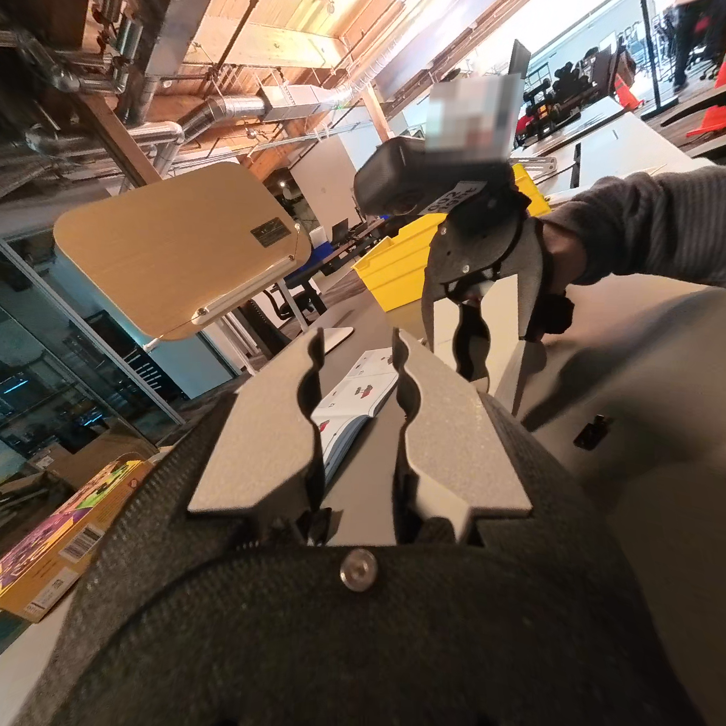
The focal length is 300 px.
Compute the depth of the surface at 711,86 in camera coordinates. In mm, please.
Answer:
about 2854 mm
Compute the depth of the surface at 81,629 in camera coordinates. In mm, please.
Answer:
about 47 mm
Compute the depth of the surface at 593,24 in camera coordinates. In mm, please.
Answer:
about 4077 mm
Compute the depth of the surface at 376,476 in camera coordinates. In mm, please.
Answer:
about 228 mm
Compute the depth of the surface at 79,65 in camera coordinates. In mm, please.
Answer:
about 2221 mm
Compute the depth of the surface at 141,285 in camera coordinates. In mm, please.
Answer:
about 451 mm
